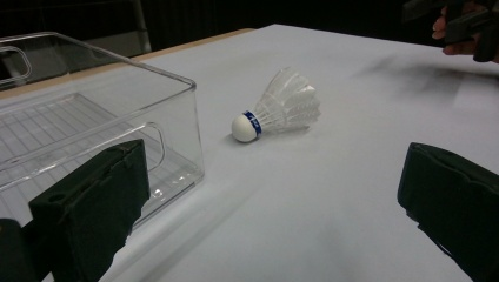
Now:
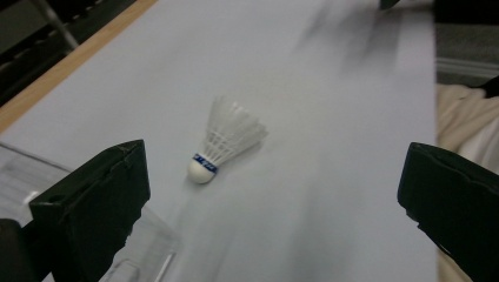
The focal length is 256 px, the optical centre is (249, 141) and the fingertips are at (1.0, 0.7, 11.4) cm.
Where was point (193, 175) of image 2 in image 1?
[237, 128]
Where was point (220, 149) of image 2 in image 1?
[271, 111]
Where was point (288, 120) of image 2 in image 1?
[339, 120]
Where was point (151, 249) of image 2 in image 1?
[171, 176]
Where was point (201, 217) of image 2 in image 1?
[231, 167]
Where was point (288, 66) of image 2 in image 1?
[346, 86]
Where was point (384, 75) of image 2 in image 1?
[440, 109]
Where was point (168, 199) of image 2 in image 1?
[203, 146]
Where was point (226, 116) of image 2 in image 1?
[286, 82]
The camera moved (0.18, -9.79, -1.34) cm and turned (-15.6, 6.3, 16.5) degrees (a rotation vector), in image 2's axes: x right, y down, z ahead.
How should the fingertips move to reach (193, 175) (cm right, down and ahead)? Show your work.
In image 1: (237, 128)
Lens distortion: small
Without the rotation = (237, 128) rotated by (15.6, -6.3, -16.5) degrees = (194, 64)
Disparity in y = 64 - 175 = -111 px
Pixels from centre = 64 - 141 = -77 px
Depth = (focal length · move down - pixels from centre · move ahead) / disparity = (256 · (-9.79) - (-77) · (-1.34)) / (-111) = (-2506.24 - 103.18) / (-111) = -2609.42 / (-111) = 23.5 cm
Right of the camera = (x - centre x) · depth / focal length = (193 - 249) · 23.5 / 256 = -5.1 cm
Down from the camera = (y - centre y) · depth / focal length = (175 - 141) · 23.5 / 256 = 3.1 cm
From the fingertips = (right, down, depth) - fingertips = (-5.1, 3.1, 23.5) - (1.0, 0.7, 11.4) = (-6.1, 2.4, 12.1) cm
Is that point where the fingertips would close? no
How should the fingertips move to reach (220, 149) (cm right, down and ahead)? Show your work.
In image 1: (271, 111)
Lens distortion: small
Without the rotation = (271, 111) rotated by (15.6, -6.3, -16.5) degrees = (223, 36)
Disparity in y = 36 - 149 = -113 px
Pixels from centre = 36 - 141 = -105 px
Depth = (focal length · move down - pixels from centre · move ahead) / disparity = (256 · (-9.79) - (-105) · (-1.34)) / (-113) = (-2506.24 - 140.7) / (-113) = -2646.94 / (-113) = 23.4 cm
Right of the camera = (x - centre x) · depth / focal length = (220 - 249) · 23.4 / 256 = -2.7 cm
Down from the camera = (y - centre y) · depth / focal length = (149 - 141) · 23.4 / 256 = 0.7 cm
From the fingertips = (right, down, depth) - fingertips = (-2.7, 0.7, 23.4) - (1.0, 0.7, 11.4) = (-3.7, 0.0, 12.0) cm
Is that point where the fingertips would close? no
